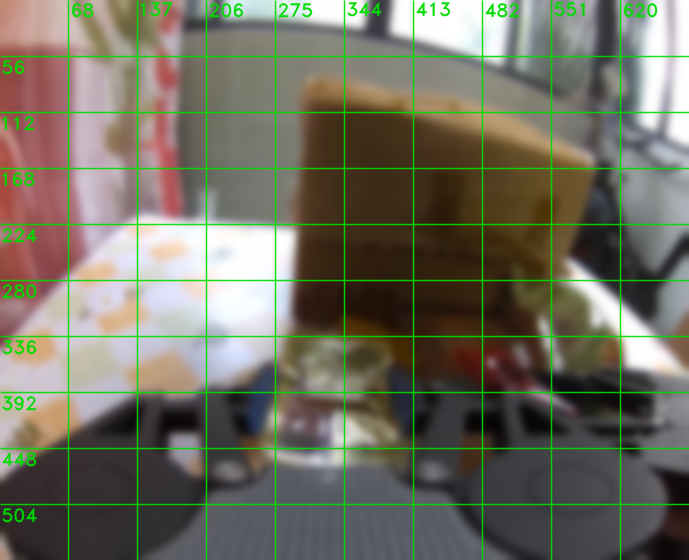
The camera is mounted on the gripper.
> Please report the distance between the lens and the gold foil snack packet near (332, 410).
Along the camera's viewing axis, the gold foil snack packet near (332, 410) is 5.2 inches out.
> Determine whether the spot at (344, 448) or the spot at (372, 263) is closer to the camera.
Of the spot at (344, 448) and the spot at (372, 263), the camera is closer to the spot at (344, 448).
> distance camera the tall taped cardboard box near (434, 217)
The tall taped cardboard box near (434, 217) has a depth from the camera of 11.2 inches.
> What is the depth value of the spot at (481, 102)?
The spot at (481, 102) is at a depth of 54.4 inches.
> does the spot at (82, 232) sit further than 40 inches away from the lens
No
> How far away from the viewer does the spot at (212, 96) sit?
From where the picture was taken, the spot at (212, 96) is about 46.9 inches away.
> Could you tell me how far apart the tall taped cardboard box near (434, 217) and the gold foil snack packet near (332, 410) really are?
The estimated distance from the gold foil snack packet near (332, 410) to the tall taped cardboard box near (434, 217) is 8.0 inches.
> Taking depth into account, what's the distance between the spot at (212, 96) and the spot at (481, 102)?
From the spot at (212, 96) to the spot at (481, 102) it is 47.3 inches.
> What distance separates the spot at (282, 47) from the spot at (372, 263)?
Going straight from the spot at (282, 47) to the spot at (372, 263) covers 50.4 inches.
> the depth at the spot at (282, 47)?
Relative to the camera, the spot at (282, 47) sits at a depth of 45.2 inches.
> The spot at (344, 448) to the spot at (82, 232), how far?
A straight line from the spot at (344, 448) to the spot at (82, 232) would be 20.4 inches long.
